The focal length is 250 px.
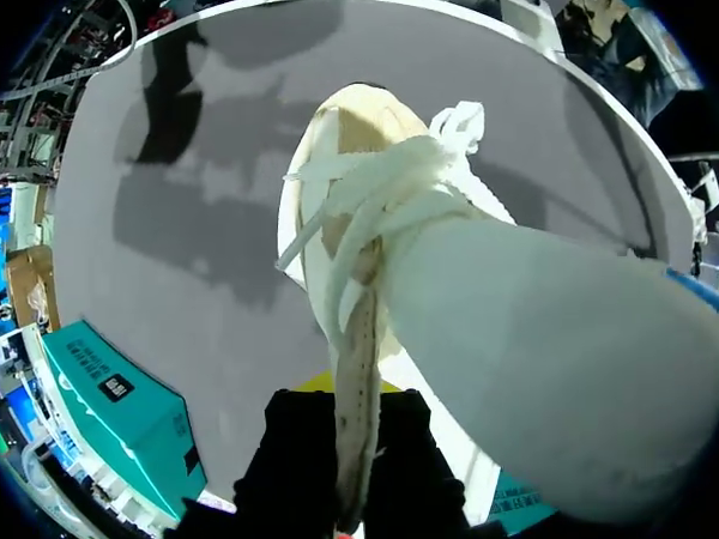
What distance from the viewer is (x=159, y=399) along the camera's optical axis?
0.256 meters

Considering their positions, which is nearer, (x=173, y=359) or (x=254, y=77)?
(x=254, y=77)

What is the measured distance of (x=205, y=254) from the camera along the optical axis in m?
0.247

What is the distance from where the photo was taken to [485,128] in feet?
0.675

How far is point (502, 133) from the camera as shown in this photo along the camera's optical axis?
0.205 meters

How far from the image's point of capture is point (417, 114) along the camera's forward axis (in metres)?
0.210

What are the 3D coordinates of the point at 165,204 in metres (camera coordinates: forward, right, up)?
(0.241, -0.241, 0.083)

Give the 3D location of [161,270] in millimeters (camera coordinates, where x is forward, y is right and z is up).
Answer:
(255, -257, 0)

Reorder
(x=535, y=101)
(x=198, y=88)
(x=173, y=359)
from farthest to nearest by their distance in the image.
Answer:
1. (x=173, y=359)
2. (x=198, y=88)
3. (x=535, y=101)

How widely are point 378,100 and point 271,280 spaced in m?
0.209

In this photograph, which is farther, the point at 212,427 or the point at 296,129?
the point at 212,427

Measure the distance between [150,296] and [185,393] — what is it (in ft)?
0.513

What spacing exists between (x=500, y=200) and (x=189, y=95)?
396 mm

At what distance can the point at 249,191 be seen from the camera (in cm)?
23.2

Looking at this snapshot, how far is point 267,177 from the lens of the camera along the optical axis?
229 mm

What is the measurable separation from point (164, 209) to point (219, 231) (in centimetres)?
10.0

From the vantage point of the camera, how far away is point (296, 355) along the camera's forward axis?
10.11 inches

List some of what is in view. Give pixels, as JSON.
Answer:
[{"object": "pale shoe", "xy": [345, 144]}]
